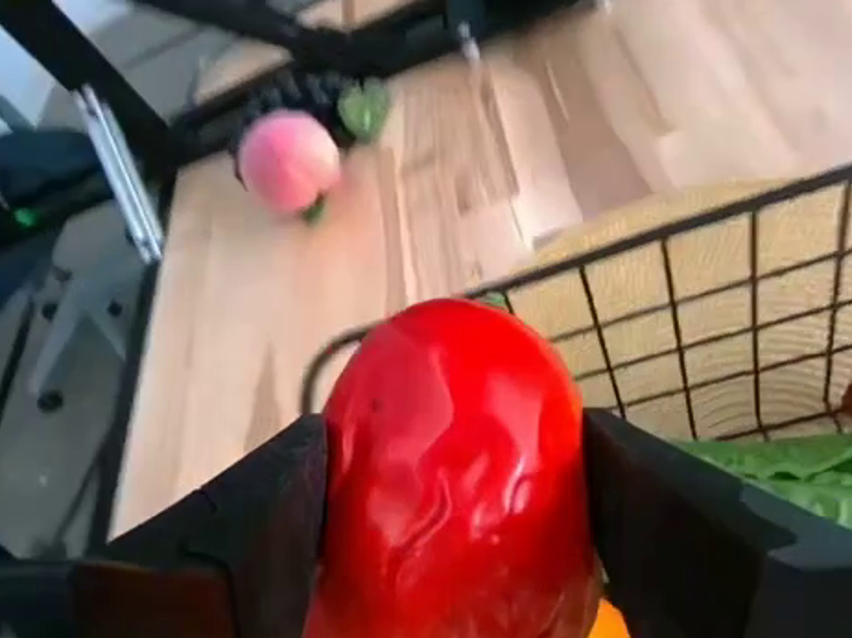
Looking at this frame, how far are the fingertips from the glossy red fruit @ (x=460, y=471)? 2.3 centimetres
